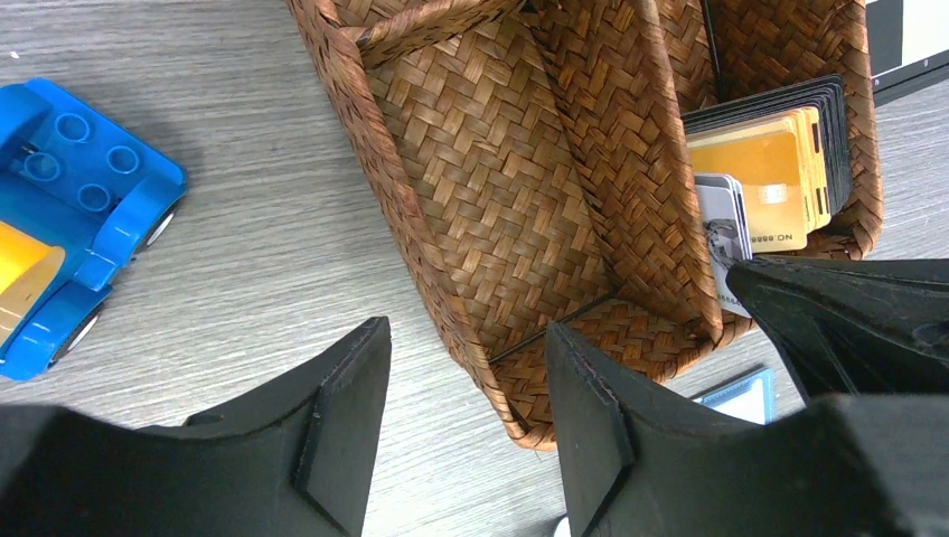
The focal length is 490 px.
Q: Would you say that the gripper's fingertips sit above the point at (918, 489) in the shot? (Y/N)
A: Y
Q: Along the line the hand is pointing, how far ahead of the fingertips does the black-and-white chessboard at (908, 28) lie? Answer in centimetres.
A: 16.8 centimetres
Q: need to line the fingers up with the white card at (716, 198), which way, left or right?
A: right
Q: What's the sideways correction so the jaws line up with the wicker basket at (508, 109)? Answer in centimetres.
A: right: 1.9 centimetres
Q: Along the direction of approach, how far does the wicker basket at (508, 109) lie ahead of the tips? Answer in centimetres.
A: 11.8 centimetres
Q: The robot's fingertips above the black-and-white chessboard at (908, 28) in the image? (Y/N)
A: N
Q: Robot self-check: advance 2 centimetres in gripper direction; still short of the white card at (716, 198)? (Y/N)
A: Y
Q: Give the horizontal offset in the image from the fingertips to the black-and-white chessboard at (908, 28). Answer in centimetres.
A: right: 22.4 centimetres
